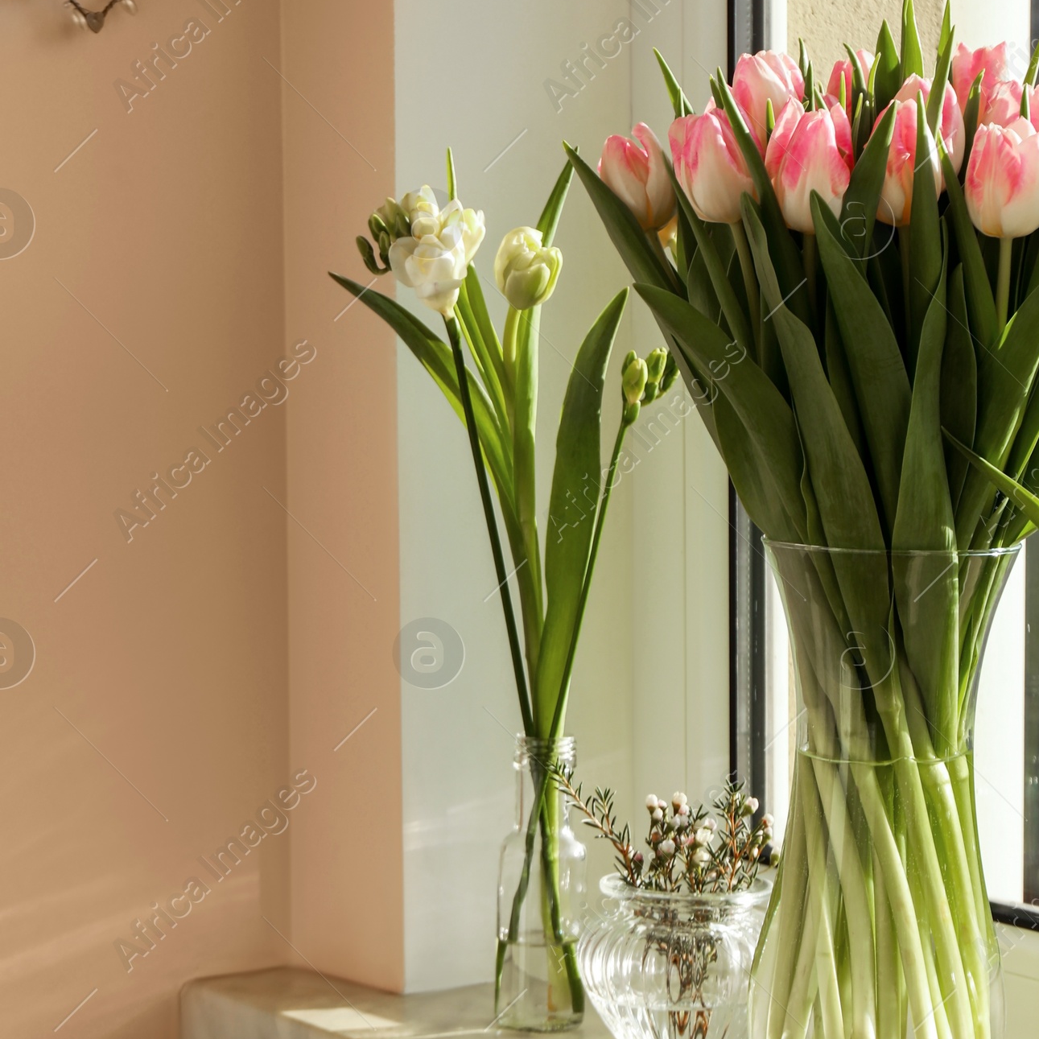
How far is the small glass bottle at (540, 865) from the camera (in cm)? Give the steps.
Endpoints: (546, 740), (538, 1030)
True size ≈ 13.0 cm
Apparent size = sqrt((546 - 538)^2 + (1030 - 740)^2) = 290 px
Focal length ≈ 4610 px
Depth = focal length * true size / apparent size = 4610 * 13.0 / 290 = 206.7 cm
